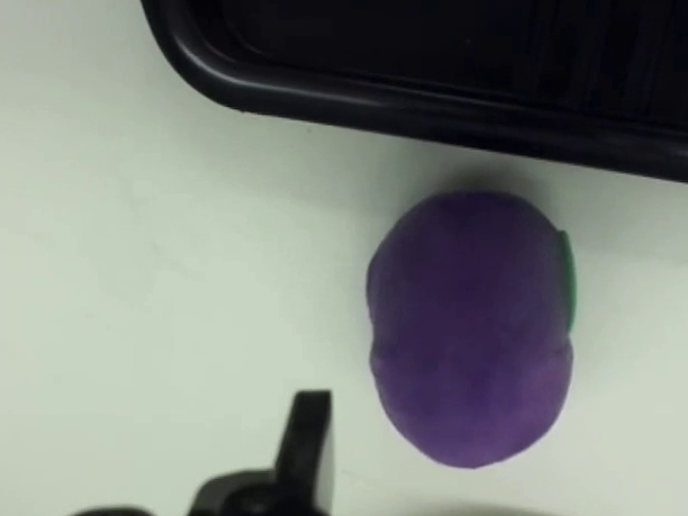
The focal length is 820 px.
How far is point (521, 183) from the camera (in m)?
0.277
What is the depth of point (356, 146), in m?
0.280
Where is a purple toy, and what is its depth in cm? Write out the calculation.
Position in the image: (468, 277)
Edges: (470, 192), (470, 467)
Apparent size = 467 - 192 = 275 px
Actual size ≈ 7.9 cm
Depth = focal length × actual size / apparent size = 820 × 7.9 / 275 = 23.6 cm
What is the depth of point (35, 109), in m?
0.287
